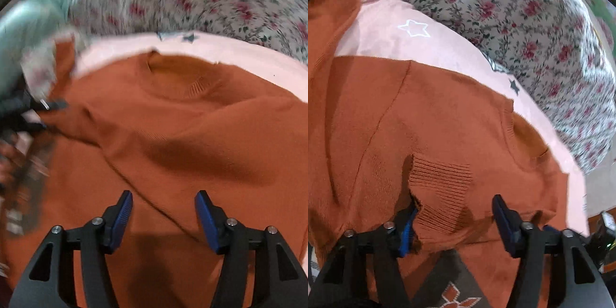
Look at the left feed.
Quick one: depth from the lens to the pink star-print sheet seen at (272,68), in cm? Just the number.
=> 15.9
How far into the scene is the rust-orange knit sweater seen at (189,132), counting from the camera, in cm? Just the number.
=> 12.1
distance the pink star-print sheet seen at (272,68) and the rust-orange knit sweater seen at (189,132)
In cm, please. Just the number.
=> 22.5
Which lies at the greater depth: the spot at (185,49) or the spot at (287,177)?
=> spot at (185,49)
